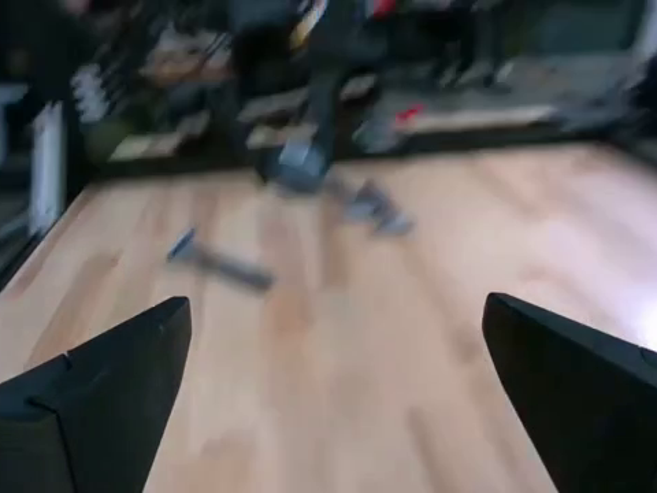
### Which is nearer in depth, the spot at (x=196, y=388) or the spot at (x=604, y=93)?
spot at (x=196, y=388)

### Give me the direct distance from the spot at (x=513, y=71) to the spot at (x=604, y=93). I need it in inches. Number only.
38.3

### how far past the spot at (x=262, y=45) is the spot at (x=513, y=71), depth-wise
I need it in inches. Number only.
168.7

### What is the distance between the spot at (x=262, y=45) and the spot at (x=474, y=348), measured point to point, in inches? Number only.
11.0

